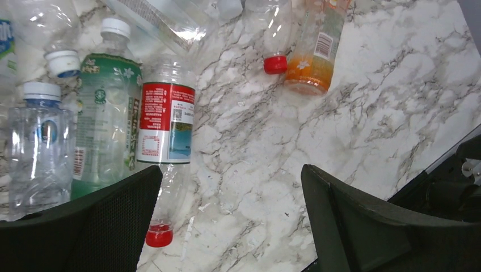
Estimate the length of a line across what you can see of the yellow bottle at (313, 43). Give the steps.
True span: about 5.4 cm
Edge pixels: (298, 40), (337, 49)
Span in the image = sqrt((337 - 298)^2 + (49 - 40)^2) = 40 px
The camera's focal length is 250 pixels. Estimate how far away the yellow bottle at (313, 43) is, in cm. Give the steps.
Distance from the camera = focal length * true span / span in the image = 250 * 5.4 / 40 = 33.8 cm
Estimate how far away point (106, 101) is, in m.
0.257
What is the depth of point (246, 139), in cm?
36.3
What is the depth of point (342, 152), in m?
0.407
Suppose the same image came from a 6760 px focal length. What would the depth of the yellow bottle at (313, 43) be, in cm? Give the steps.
Distance from the camera = focal length * true span / span in the image = 6760 * 5.4 / 40 = 912.6 cm
